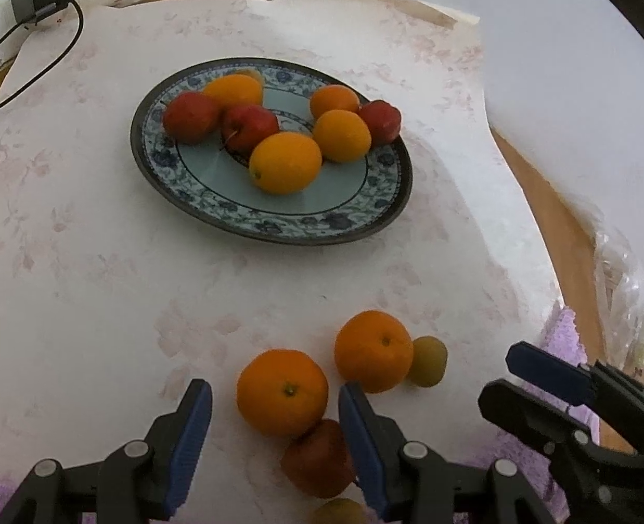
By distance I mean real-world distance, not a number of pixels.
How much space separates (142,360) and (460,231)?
22.0 centimetres

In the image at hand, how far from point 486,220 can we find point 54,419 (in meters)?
0.317

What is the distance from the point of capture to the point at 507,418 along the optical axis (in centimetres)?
10.3

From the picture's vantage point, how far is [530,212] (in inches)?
11.53

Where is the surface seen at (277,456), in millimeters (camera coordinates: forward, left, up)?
(116, 17, -82)

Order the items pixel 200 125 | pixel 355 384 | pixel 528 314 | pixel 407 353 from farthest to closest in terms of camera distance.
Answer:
pixel 528 314 → pixel 200 125 → pixel 407 353 → pixel 355 384

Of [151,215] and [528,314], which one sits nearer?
[151,215]

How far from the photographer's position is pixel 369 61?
319 mm

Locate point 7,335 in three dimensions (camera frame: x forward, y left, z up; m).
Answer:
(0.092, 0.148, -0.029)

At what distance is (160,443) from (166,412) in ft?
0.161

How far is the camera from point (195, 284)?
0.138 meters

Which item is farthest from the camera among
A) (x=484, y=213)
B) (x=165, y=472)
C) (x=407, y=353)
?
(x=484, y=213)

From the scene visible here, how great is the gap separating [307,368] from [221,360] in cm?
4.1

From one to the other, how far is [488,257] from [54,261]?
0.282 metres

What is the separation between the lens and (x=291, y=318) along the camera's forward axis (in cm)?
14.7

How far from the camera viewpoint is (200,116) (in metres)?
0.152

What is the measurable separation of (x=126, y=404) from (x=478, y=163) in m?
0.344

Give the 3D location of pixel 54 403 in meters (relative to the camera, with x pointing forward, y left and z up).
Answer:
(0.090, 0.113, -0.058)

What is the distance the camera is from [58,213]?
12.8 cm

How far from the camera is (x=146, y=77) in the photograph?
19.8 cm

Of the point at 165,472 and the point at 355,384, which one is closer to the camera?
the point at 165,472

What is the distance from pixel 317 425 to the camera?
0.366 ft

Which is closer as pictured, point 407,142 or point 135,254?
point 135,254
